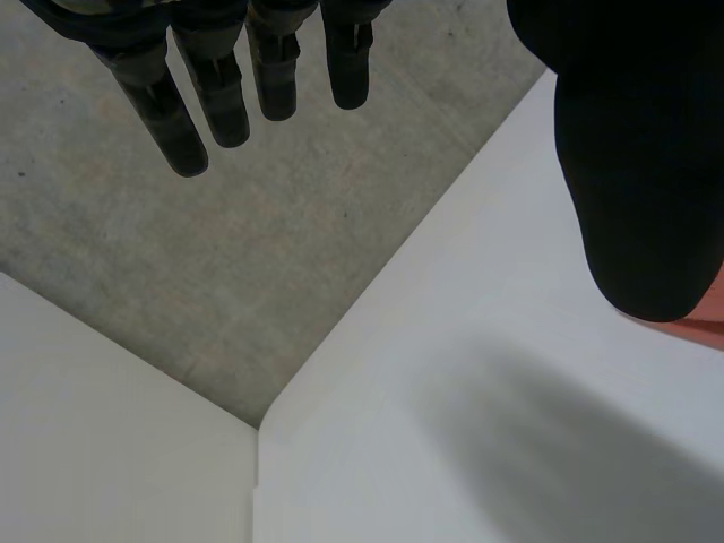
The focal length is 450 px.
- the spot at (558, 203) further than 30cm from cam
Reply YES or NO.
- YES
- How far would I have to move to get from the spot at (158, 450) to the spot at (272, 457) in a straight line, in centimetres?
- 14.0cm
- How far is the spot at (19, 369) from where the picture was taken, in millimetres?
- 471mm
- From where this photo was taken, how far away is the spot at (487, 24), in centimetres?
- 67.0cm
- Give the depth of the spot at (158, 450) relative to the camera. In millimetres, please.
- 503mm
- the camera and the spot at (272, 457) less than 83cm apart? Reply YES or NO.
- YES
